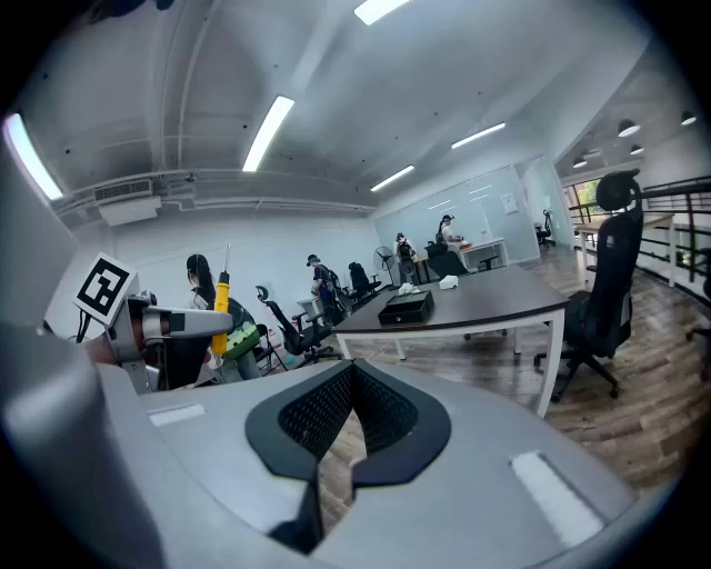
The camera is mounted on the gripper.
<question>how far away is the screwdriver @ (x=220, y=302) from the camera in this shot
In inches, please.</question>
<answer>7.7in</answer>
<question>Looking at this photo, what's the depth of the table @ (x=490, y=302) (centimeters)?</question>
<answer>63.5cm</answer>
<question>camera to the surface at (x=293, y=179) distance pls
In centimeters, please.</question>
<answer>345.0cm</answer>
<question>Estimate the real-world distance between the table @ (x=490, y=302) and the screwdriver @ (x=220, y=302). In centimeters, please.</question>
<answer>90.6cm</answer>
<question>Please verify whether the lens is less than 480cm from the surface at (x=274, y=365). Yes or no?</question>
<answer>yes</answer>
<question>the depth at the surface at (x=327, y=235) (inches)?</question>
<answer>174.4in</answer>
